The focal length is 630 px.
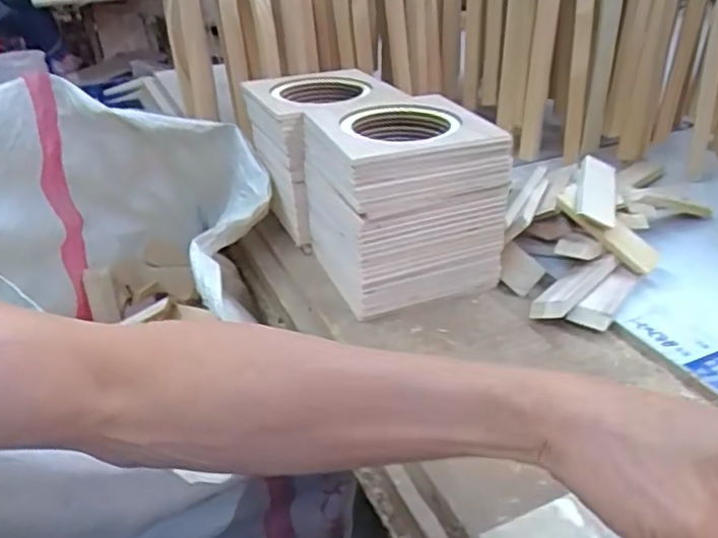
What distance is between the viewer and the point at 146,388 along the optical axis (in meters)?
0.292

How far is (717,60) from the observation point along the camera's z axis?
2.084 ft

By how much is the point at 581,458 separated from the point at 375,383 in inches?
3.52

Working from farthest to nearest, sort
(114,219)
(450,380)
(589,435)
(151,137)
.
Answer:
(114,219)
(151,137)
(450,380)
(589,435)

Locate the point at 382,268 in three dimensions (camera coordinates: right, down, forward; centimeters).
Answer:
(1.8, 0.0, 46.8)

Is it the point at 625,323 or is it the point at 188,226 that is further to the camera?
the point at 188,226

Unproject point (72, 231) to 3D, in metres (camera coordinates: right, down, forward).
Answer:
(-0.321, -0.042, 0.711)

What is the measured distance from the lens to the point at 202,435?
0.954ft

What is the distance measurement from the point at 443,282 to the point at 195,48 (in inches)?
16.86

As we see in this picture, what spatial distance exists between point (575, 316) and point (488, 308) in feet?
0.225

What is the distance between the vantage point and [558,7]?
24.76 inches

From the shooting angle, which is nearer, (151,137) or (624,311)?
(624,311)

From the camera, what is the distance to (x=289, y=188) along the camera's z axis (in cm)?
57.4

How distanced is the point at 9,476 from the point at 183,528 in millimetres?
128

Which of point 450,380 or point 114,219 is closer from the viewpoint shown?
point 450,380

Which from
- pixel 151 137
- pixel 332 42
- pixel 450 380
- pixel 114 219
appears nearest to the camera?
pixel 450 380

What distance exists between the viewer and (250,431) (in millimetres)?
286

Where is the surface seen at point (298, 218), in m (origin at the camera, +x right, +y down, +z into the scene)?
(-0.056, -0.046, 0.580)

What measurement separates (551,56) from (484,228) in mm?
347

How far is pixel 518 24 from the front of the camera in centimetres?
67.6

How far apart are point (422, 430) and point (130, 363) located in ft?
0.451

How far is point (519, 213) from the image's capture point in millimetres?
506

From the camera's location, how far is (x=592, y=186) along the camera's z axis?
1.783ft
